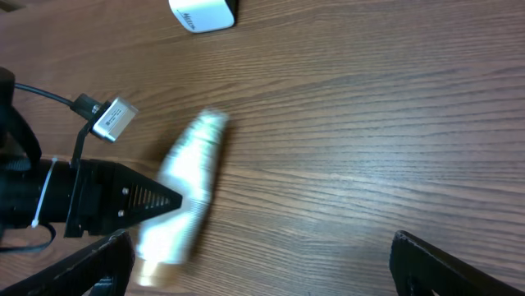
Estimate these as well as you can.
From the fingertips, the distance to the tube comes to 31.6 cm.
